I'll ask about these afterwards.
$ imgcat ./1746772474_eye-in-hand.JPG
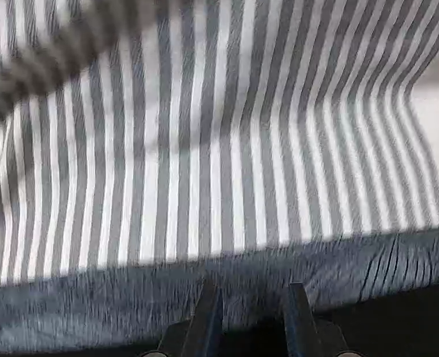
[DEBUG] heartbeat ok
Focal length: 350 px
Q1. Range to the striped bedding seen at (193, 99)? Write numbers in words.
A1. twenty centimetres

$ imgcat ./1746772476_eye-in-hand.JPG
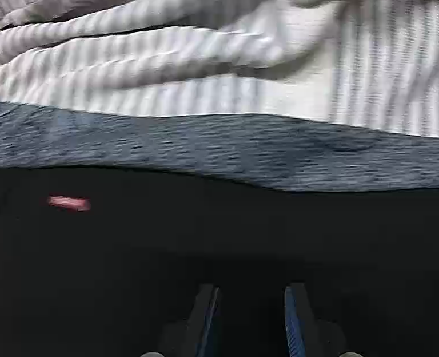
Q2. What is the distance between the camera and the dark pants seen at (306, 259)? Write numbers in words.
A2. sixteen centimetres

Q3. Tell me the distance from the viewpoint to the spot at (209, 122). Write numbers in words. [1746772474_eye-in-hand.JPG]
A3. twenty-one centimetres

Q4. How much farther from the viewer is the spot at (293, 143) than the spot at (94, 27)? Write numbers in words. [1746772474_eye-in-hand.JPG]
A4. six centimetres

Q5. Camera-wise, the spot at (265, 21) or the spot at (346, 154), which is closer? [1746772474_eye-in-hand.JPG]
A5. the spot at (265, 21)

